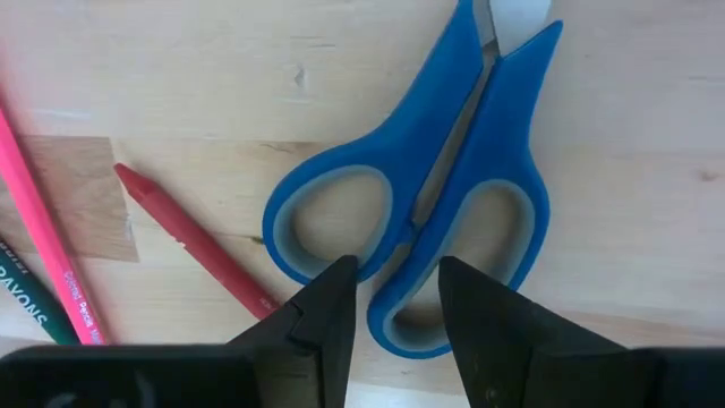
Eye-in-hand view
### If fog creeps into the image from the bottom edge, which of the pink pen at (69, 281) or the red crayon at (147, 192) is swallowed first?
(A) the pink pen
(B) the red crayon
A

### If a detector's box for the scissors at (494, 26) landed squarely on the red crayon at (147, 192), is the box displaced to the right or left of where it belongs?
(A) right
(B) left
B

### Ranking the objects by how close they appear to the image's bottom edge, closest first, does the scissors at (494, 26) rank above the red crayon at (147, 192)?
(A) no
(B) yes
A

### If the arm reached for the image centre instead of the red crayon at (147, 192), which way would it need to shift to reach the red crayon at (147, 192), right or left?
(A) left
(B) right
A

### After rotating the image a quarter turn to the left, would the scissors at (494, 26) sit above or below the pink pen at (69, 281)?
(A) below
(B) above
B

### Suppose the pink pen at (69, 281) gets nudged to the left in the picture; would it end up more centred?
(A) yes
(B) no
B

